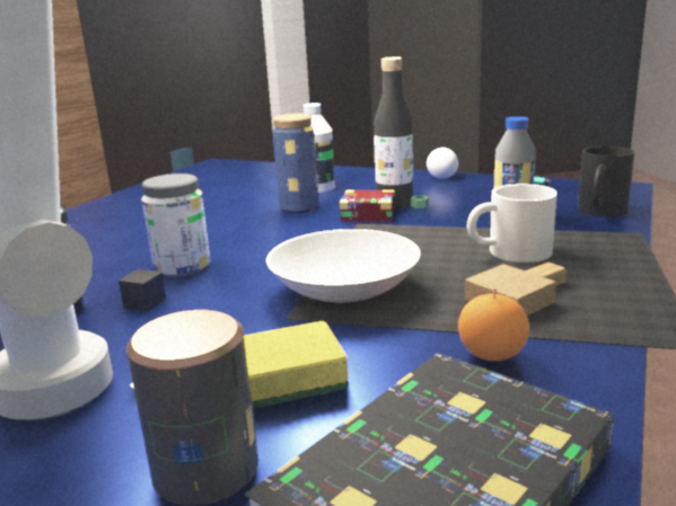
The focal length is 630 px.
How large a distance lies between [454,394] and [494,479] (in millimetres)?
93

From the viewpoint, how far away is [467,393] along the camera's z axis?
1.556 feet

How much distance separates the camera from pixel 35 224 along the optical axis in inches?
18.97

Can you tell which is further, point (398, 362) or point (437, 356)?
point (398, 362)

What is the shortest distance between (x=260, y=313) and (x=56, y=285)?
231mm

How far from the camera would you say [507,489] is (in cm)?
37.8

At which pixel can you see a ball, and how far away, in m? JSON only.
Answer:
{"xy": [442, 163], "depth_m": 1.151}

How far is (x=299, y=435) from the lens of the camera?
1.579ft

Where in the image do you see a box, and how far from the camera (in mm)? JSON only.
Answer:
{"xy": [512, 286], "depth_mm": 652}

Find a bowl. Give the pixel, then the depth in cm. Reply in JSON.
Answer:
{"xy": [343, 264], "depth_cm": 78.0}

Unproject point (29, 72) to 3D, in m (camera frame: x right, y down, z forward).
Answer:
(-0.226, -0.132, 0.468)

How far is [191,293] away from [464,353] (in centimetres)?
33.4

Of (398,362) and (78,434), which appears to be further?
(398,362)

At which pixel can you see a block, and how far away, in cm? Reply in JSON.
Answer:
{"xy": [142, 290], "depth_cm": 69.7}

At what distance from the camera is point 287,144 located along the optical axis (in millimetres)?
984

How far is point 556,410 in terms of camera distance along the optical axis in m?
0.448

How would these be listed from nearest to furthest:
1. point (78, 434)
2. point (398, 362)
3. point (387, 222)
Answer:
point (78, 434), point (398, 362), point (387, 222)

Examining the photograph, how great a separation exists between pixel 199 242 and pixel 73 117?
1185mm

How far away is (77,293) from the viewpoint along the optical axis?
517 millimetres

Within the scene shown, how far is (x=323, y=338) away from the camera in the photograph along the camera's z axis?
0.559m

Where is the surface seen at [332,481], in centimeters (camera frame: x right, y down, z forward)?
(-0.3, 14.2, 39.3)
